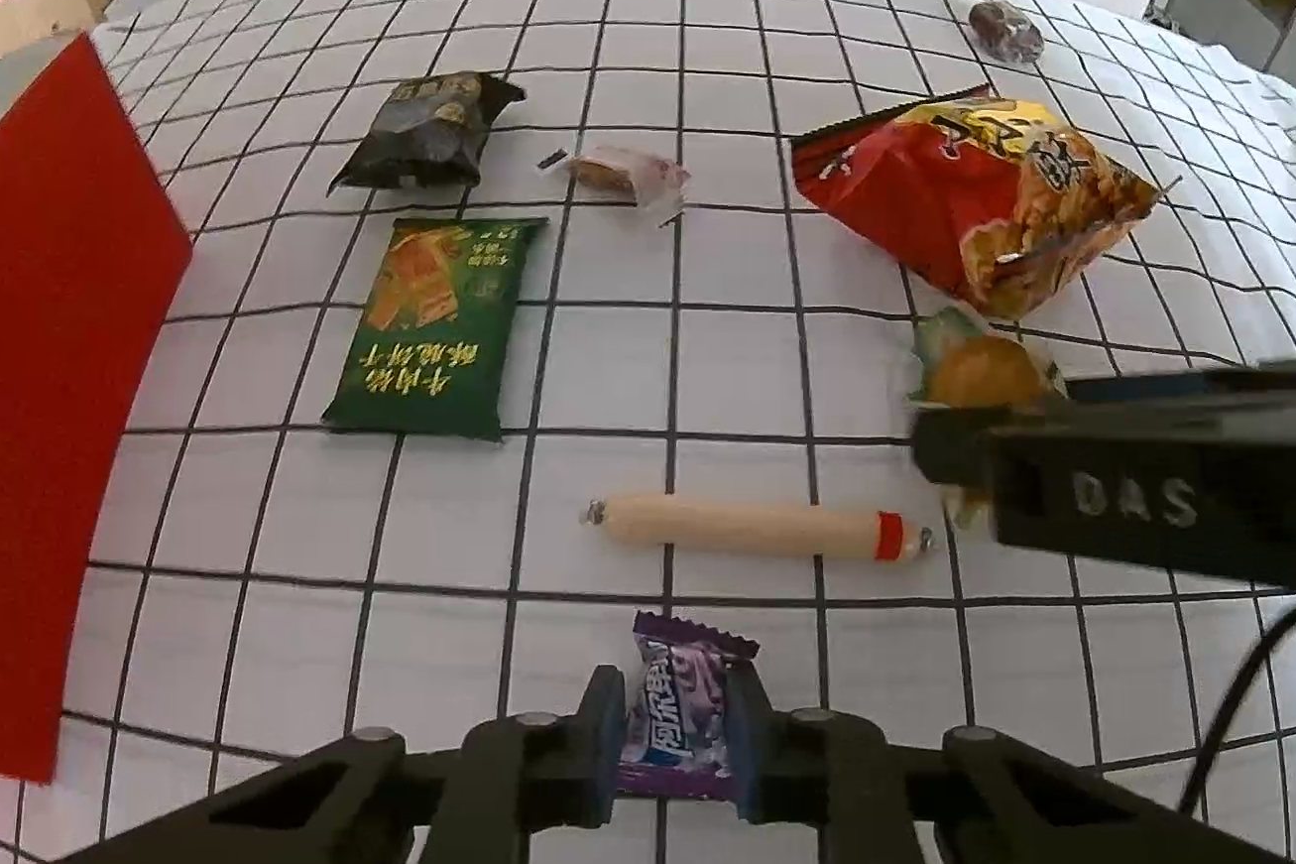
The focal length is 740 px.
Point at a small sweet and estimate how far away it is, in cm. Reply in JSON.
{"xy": [1007, 34], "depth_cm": 29.4}
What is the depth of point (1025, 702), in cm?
17.1
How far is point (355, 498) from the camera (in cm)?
18.9
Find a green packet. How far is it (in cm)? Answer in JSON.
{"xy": [423, 365], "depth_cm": 19.4}
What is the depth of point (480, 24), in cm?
30.3
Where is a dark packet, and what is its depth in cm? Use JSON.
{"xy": [429, 128], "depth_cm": 22.0}
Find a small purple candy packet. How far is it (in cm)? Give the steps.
Position in the image: (671, 755)
Opposite edges: (674, 796), (697, 624)
Size in pixels = sqrt((697 - 674)**2 + (796 - 624)**2) = 174 px
Real size ~ 3.7 cm
Depth = focal length * real size / size in pixels = 740 * 3.7 / 174 = 15.7 cm
